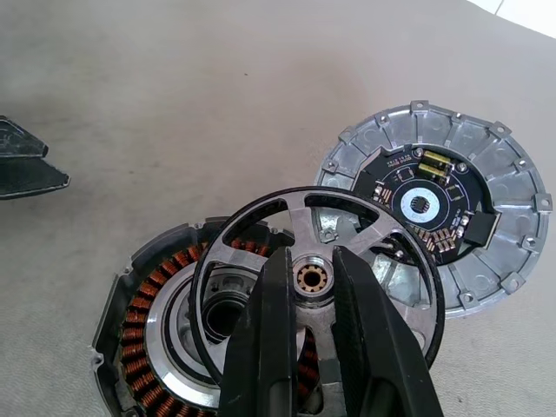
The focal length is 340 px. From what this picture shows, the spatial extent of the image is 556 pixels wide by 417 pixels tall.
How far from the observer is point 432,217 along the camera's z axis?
0.145m

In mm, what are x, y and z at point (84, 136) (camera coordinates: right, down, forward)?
(-123, -47, 222)

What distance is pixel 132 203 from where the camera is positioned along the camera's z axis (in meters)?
0.187

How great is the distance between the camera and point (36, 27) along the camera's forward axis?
326 mm

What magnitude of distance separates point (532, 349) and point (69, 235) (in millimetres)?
226

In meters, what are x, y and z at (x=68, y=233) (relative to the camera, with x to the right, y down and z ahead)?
(-0.102, 0.012, 0.169)

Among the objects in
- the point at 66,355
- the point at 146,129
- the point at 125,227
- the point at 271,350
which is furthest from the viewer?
the point at 146,129

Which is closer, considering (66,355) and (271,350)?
(271,350)

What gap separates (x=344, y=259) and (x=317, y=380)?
4.0 cm

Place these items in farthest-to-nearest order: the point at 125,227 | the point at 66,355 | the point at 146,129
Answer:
1. the point at 146,129
2. the point at 125,227
3. the point at 66,355

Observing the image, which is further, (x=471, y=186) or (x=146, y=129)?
(x=146, y=129)

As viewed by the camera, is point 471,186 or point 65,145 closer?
point 471,186

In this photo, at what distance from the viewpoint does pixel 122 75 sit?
281mm

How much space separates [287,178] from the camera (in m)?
0.218

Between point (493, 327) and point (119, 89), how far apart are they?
289 millimetres

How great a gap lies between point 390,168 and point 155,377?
4.96 inches

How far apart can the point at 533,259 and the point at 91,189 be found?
8.30 inches

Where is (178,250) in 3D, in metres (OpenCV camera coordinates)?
(-0.042, 0.018, 0.150)

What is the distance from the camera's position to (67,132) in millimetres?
224

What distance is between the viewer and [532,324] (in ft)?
0.546

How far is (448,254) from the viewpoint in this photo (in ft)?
0.457

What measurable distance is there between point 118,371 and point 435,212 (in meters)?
0.138

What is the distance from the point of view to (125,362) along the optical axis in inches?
4.72
